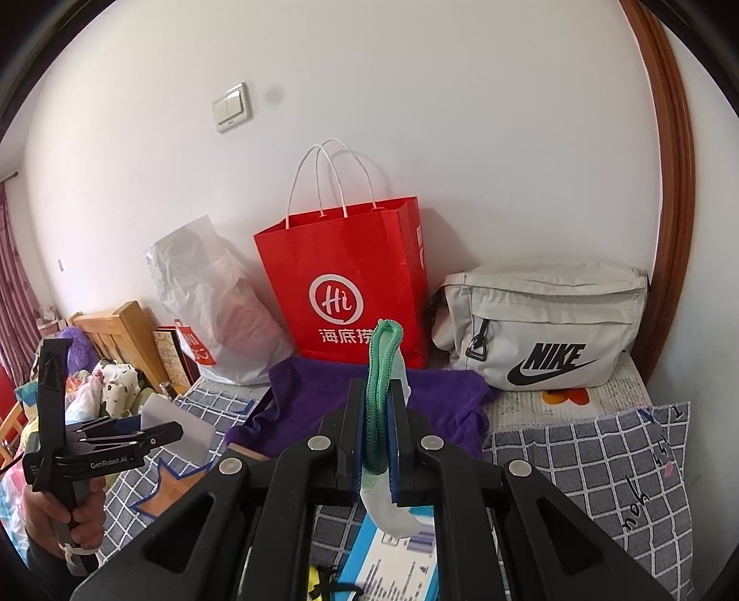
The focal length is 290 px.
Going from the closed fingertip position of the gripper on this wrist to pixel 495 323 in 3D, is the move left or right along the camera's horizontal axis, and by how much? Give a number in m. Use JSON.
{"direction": "right", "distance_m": 0.163}

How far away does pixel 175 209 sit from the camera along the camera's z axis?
0.54m

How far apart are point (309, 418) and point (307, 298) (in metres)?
0.19

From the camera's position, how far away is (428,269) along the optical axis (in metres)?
0.48

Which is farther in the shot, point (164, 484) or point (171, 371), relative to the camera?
point (171, 371)

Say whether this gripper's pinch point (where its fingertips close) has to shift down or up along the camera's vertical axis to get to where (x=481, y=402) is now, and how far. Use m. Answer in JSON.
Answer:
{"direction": "down", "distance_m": 0.083}

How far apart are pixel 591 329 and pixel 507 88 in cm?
37.8

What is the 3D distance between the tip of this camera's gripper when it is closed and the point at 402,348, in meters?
0.31

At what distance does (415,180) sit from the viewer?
0.41 meters

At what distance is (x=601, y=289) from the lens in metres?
0.30

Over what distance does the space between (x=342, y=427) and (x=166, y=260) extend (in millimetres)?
423

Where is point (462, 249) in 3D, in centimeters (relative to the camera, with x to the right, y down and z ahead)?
(14.5, -10.8, 45.1)

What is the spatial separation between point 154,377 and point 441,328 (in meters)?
1.01

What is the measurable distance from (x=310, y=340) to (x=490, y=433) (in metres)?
0.33

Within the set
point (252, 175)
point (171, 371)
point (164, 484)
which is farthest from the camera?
point (171, 371)

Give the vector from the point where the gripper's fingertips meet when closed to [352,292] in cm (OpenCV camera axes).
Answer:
(-3.3, -6.8, 27.1)

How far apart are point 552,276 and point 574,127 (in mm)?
253

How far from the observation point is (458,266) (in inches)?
18.39

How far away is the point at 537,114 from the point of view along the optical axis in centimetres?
30.2

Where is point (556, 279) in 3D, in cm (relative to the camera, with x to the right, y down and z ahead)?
(25.5, -4.9, 34.1)

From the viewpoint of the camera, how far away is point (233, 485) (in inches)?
2.25

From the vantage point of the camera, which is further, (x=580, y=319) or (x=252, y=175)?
(x=252, y=175)

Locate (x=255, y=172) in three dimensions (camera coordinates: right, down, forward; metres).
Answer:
(-0.225, -0.267, 0.454)

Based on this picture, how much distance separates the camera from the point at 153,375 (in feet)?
2.60

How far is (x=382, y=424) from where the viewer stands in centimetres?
10.6

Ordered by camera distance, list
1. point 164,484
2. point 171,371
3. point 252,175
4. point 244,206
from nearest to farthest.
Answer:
point 164,484, point 252,175, point 244,206, point 171,371
